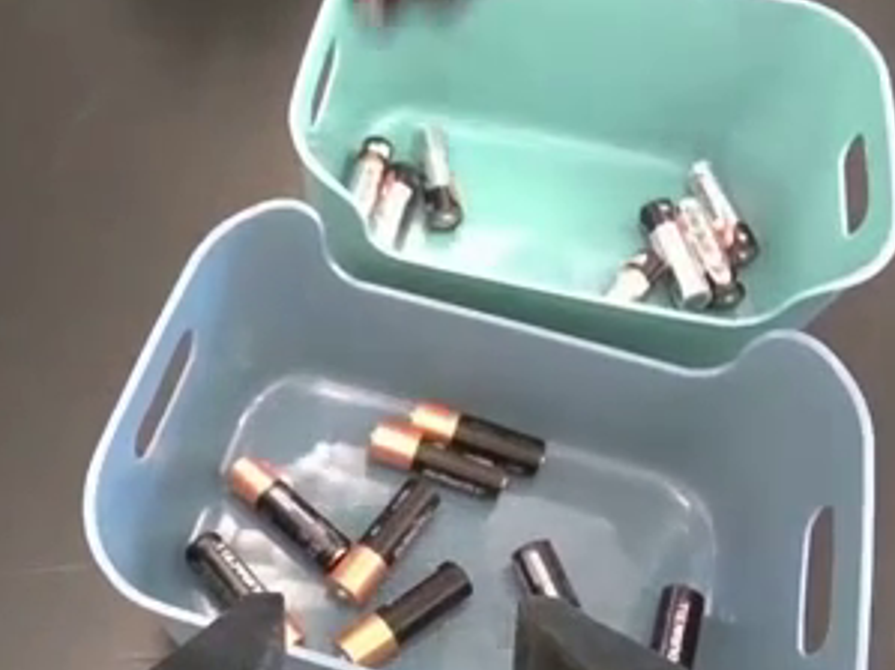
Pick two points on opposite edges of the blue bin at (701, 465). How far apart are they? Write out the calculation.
Actual size ~ 20.2 cm
Edge pixels: (118, 406), (866, 601)
Apparent size = sqrt((866 - 118)**2 + (601 - 406)**2) = 773 px
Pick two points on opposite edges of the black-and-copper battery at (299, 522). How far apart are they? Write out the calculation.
Actual size ~ 5.0 cm
Edge pixels: (232, 463), (340, 559)
Apparent size = sqrt((340 - 232)**2 + (559 - 463)**2) = 144 px
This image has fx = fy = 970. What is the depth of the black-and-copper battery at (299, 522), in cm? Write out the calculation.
Depth = focal length * actual size / apparent size = 970 * 5.0 / 144 = 33.7 cm
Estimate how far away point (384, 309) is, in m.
0.327
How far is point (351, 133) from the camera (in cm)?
40.7
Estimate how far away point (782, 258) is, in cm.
38.4
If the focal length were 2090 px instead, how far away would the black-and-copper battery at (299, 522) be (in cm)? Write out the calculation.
Depth = focal length * actual size / apparent size = 2090 * 5.0 / 144 = 72.6 cm
